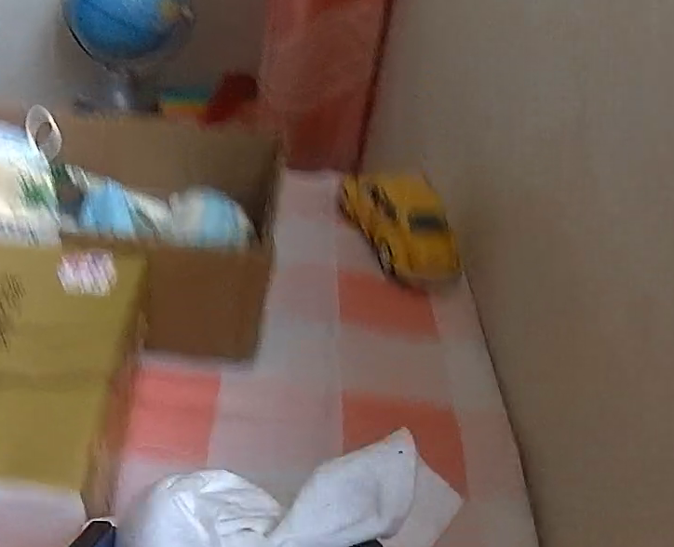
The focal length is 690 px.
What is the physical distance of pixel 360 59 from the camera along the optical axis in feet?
2.909

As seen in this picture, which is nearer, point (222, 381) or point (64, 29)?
point (222, 381)

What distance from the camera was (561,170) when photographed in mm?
324

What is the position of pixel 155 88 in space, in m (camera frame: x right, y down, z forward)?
(-0.323, -0.348, 1.219)

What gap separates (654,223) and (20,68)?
4.268 feet

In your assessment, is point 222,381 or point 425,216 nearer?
point 222,381

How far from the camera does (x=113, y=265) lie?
26.7cm

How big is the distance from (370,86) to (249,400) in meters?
0.686

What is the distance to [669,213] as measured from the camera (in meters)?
0.228

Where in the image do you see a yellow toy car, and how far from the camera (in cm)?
(401, 228), 41.8 cm

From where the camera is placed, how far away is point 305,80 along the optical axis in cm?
88.2

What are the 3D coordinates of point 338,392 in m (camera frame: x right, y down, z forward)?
(0.001, 0.055, 0.321)

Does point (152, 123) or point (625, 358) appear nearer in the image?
point (625, 358)

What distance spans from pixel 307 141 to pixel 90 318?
2.368 ft

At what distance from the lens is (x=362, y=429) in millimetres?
301

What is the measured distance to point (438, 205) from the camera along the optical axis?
1.427ft

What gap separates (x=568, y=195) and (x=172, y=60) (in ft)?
3.592

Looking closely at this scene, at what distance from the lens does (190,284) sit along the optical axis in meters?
0.295
